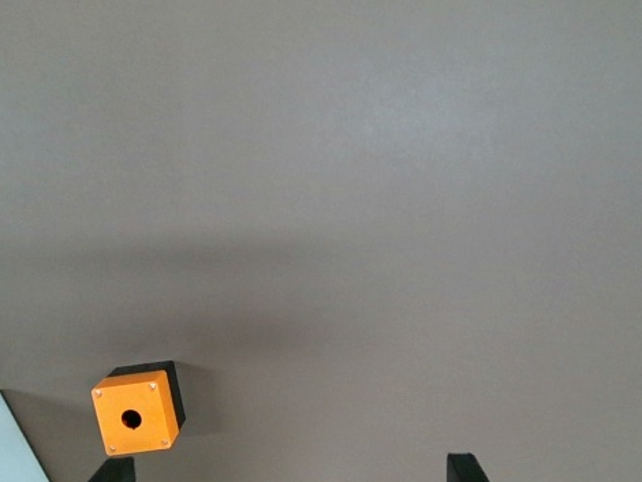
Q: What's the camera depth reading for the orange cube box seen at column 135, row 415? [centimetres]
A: 55.5
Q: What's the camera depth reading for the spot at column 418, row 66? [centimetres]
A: 54.3
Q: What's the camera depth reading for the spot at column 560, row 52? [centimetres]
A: 53.7
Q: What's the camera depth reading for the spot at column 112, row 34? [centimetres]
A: 54.7
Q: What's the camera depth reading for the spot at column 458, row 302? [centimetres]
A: 57.8
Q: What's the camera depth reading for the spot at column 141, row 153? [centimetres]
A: 56.4
